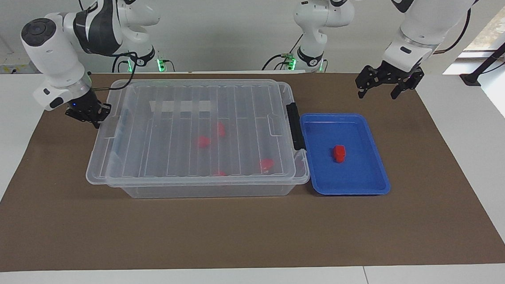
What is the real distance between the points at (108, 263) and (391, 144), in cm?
105.7
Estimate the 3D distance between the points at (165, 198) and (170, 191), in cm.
2.8
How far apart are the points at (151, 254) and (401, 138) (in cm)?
99.4
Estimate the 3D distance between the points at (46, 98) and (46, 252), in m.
0.478
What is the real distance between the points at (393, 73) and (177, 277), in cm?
77.7
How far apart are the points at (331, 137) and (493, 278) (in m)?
0.601
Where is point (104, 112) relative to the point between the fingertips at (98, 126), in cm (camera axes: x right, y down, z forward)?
5.3, -3.9, -7.6
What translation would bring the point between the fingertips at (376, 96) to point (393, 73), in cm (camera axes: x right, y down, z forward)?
-2.1, -4.1, -11.5
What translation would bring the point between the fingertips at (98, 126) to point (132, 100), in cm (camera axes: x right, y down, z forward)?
8.6, -8.6, 6.1
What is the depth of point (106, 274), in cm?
77.0
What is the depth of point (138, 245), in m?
0.818
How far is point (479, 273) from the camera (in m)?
0.794
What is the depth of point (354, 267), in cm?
78.8
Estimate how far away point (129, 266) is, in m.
0.781
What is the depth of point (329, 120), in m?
1.080
